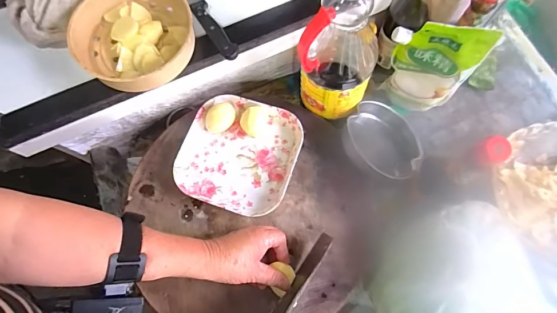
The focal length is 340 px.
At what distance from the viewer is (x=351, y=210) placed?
1.685 ft

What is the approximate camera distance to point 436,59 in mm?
521

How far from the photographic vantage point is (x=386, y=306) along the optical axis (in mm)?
458

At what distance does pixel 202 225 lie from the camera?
515 mm

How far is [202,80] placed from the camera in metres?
0.527

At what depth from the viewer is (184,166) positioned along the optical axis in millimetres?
537

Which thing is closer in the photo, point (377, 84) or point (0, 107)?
point (0, 107)

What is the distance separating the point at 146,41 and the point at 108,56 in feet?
0.196

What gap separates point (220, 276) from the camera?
1.340ft

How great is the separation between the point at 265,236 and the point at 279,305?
10.7 cm

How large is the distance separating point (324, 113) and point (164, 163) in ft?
0.894

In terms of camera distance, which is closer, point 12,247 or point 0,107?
point 12,247

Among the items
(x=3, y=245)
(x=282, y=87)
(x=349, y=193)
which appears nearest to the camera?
(x=3, y=245)

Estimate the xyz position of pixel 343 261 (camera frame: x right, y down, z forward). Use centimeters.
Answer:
(9.4, 15.2, 49.2)

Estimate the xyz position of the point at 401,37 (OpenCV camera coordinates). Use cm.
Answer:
(17.8, -17.2, 49.4)

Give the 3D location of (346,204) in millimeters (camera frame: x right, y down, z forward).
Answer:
(103, 74, 518)

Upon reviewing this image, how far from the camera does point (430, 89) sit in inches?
22.55

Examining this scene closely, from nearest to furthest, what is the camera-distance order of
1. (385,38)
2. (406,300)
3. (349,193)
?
(406,300) < (349,193) < (385,38)

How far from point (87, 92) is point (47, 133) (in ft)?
0.269

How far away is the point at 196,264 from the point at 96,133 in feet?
1.069

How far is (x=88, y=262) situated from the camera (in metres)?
0.321

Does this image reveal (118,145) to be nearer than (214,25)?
No

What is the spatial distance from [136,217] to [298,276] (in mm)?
232
